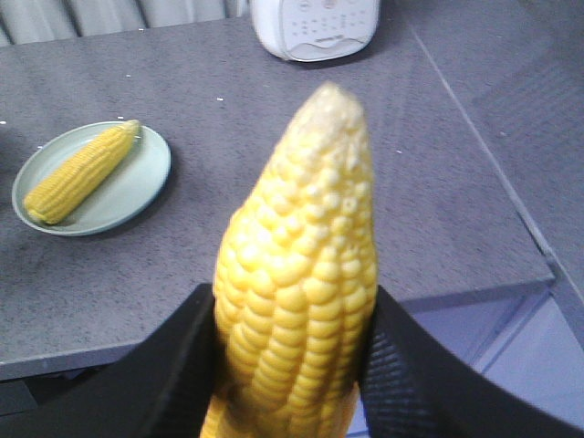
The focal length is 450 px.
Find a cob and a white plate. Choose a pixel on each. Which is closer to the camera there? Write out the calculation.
Cob: at (295, 283), depth ≈ 9.2 cm
White plate: at (137, 180), depth ≈ 61.8 cm
Depths: 9.2 < 61.8
Closer: cob
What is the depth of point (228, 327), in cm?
10.1
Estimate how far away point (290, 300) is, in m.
0.09
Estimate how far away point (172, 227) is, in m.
0.58
